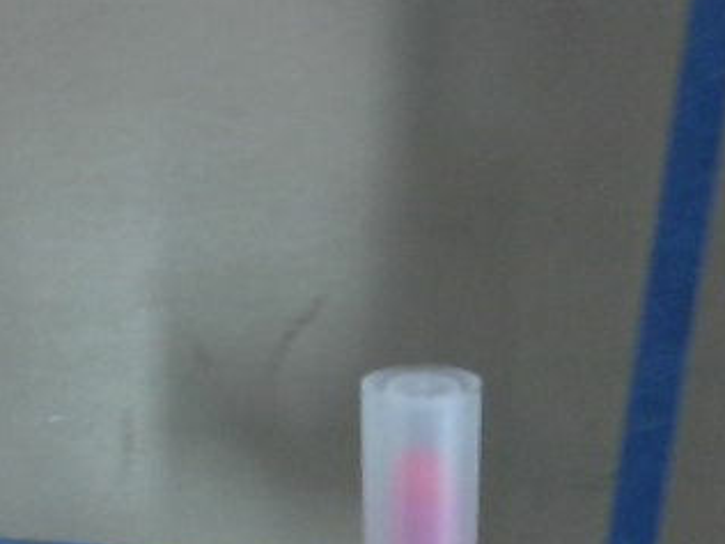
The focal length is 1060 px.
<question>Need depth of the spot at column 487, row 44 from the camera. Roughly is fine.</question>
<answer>0.20 meters</answer>
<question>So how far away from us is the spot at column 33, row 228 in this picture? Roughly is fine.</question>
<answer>0.20 meters</answer>
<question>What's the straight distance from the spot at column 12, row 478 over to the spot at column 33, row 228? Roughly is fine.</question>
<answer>0.05 meters</answer>
